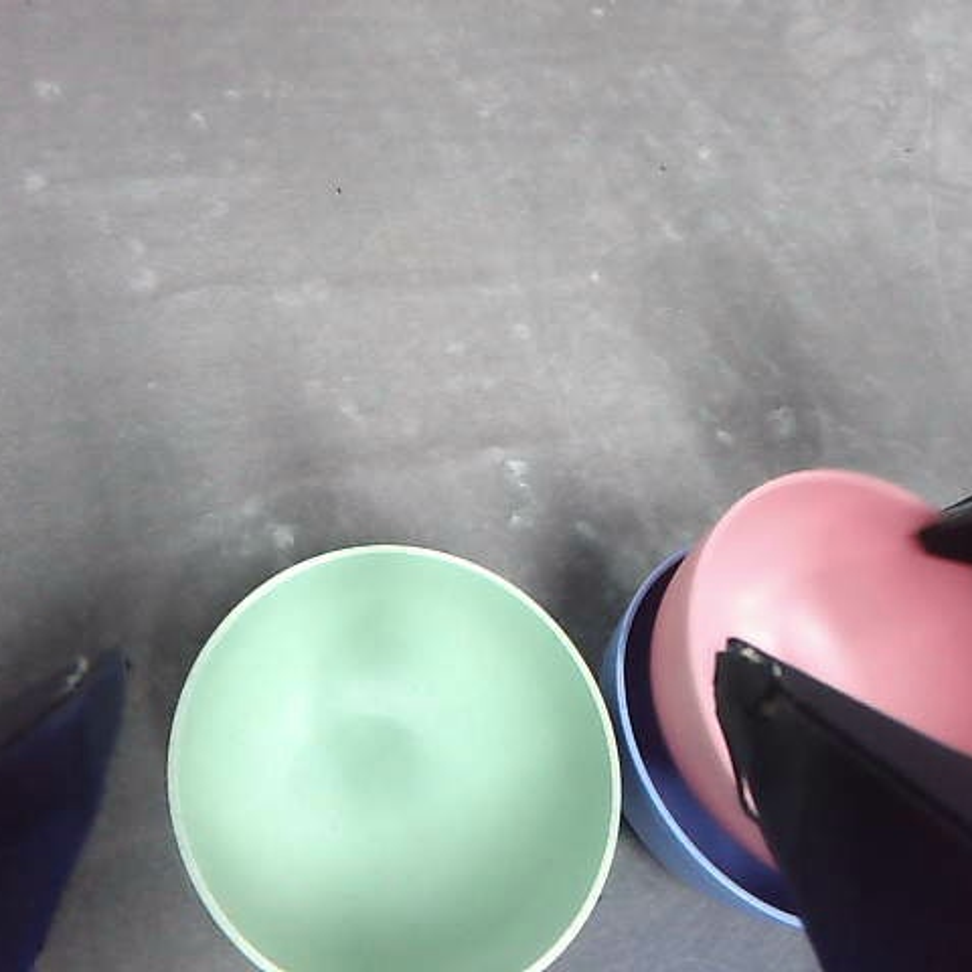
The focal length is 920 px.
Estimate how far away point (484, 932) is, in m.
0.30
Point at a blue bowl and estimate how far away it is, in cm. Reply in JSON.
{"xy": [665, 815], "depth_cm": 31.7}
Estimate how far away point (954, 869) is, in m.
0.08
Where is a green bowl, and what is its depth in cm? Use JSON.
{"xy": [395, 760], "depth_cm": 36.9}
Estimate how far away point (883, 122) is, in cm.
71.4
